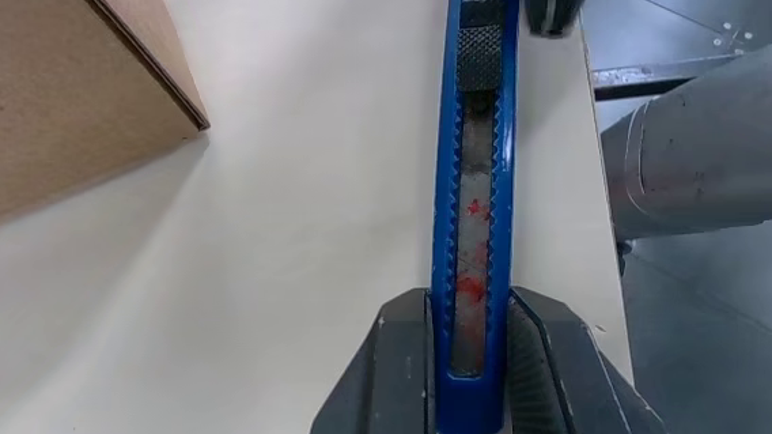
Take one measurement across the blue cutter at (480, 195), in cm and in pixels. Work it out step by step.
Real size ≈ 1.4 cm
Edges: (436, 194), (512, 197)
Size in the image = sqrt((512 - 436)^2 + (197 - 194)^2) = 76 px
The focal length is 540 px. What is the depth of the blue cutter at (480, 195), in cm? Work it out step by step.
Distance from the camera = focal length * real size / size in the image = 540 * 1.4 / 76 = 9.9 cm
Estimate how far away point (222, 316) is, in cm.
11.7
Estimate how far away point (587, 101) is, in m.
0.117
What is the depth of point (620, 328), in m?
0.103
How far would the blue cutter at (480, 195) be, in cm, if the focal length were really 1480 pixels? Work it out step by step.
Distance from the camera = focal length * real size / size in the image = 1480 * 1.4 / 76 = 27.3 cm
